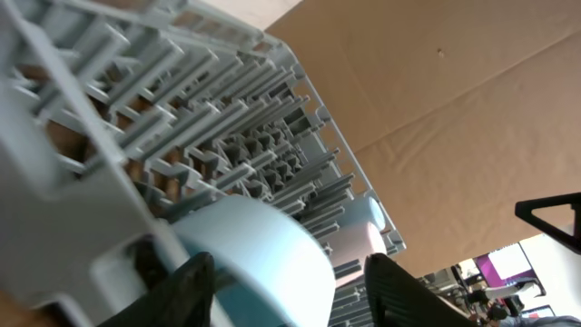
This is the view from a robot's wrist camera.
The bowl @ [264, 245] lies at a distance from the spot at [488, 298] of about ninety-five inches.
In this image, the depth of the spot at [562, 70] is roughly twenty-five inches.
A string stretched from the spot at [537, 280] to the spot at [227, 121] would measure one hundred eighteen inches.
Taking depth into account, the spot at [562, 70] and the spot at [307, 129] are twenty-three inches apart.
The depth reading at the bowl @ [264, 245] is six inches.
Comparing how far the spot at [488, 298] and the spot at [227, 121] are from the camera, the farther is the spot at [488, 298].
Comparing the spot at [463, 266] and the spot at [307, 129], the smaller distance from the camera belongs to the spot at [307, 129].
